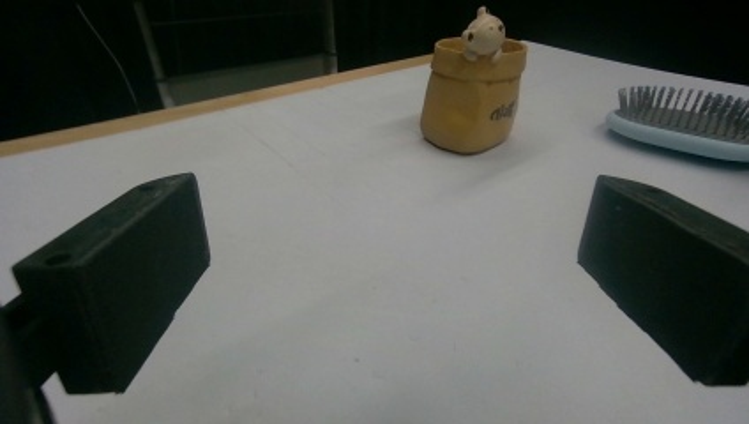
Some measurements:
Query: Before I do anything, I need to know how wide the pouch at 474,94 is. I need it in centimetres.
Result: About 7.6 cm.
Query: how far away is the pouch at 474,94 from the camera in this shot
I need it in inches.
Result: About 11.4 in.
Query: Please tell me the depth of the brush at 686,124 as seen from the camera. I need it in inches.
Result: About 13.0 in.
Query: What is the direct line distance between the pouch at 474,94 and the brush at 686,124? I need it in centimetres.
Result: About 20.0 cm.
